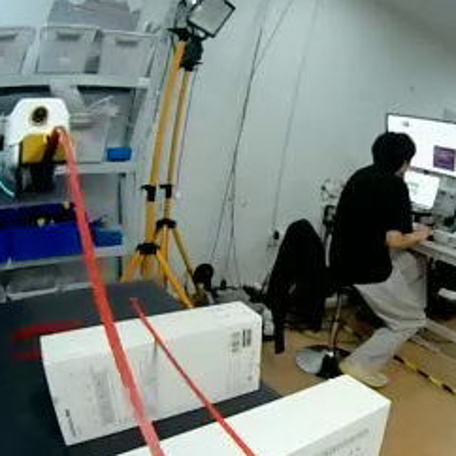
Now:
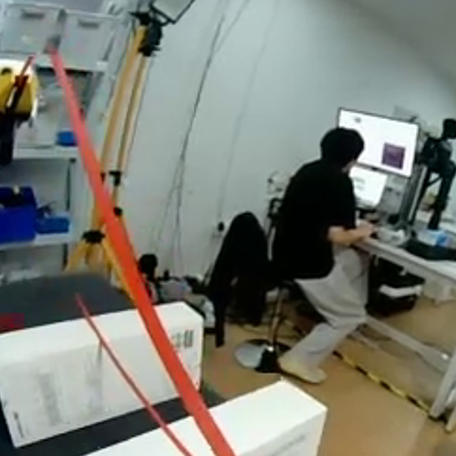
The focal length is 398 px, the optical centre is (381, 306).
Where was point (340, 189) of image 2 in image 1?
[394, 193]
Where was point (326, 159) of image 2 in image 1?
[379, 164]
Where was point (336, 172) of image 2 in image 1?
[389, 176]
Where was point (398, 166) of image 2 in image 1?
[450, 168]
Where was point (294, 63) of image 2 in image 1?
[338, 71]
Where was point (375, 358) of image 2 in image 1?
[437, 362]
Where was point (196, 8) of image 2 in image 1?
[234, 21]
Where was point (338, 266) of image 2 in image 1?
[396, 270]
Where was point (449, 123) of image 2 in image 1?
out of view
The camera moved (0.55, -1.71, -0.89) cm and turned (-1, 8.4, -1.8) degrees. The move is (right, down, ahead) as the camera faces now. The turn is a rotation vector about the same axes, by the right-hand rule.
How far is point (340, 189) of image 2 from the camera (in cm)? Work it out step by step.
In image 1: (394, 193)
Lens distortion: small
Corrected for the turn = (394, 193) rotated by (1, -8.4, 1.8) degrees = (339, 184)
Disparity in y = 184 − 189 = -5 px, too small to triangulate
Estimated depth ≈ 184.7 cm
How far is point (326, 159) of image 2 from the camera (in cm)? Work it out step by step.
In image 1: (379, 164)
Lens distortion: too large to triangulate
Estimated depth ≈ 193.2 cm
